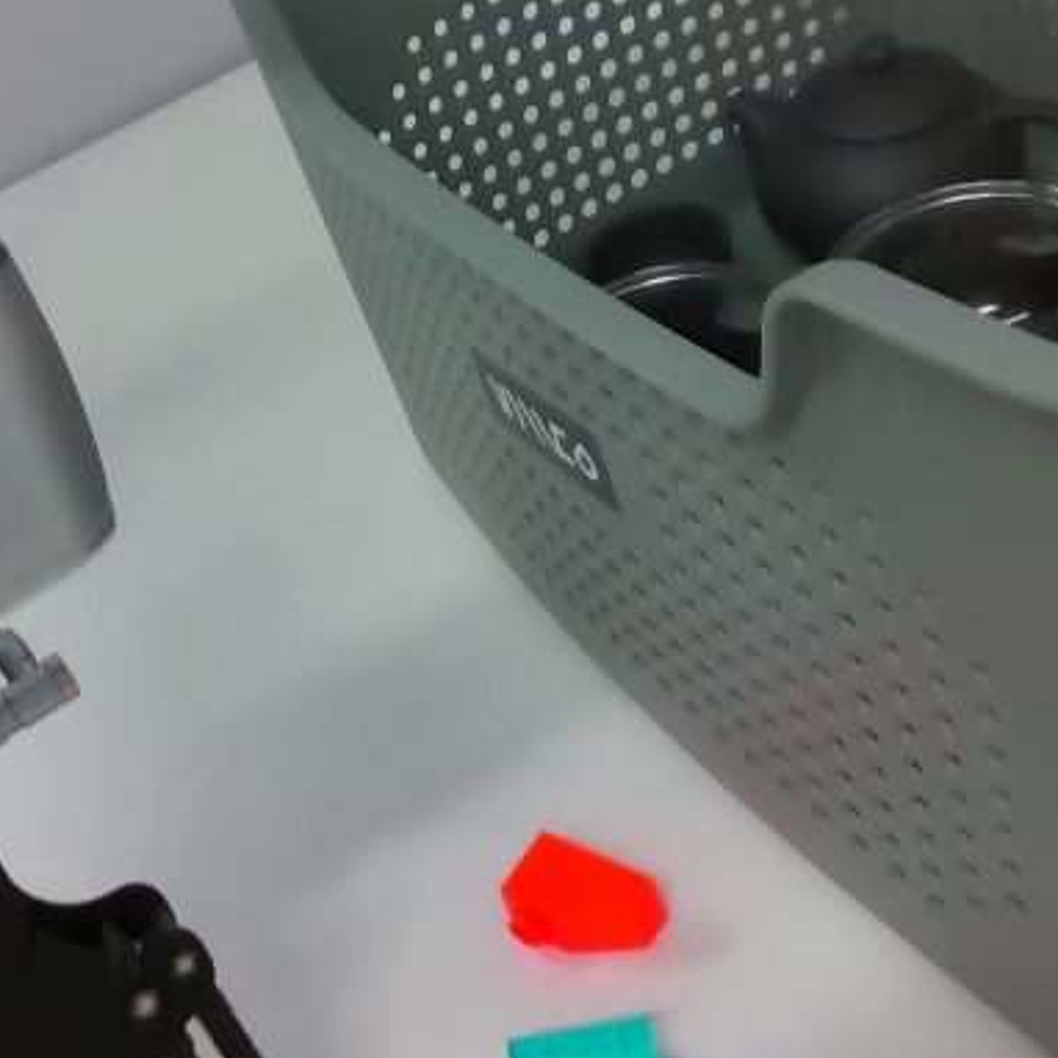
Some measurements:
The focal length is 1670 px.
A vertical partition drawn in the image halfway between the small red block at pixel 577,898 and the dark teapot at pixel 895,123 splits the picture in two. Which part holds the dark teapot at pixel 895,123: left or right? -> Right
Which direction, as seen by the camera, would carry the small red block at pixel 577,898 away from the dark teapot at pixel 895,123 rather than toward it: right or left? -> Left
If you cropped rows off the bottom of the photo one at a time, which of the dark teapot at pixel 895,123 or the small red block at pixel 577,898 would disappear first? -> The small red block
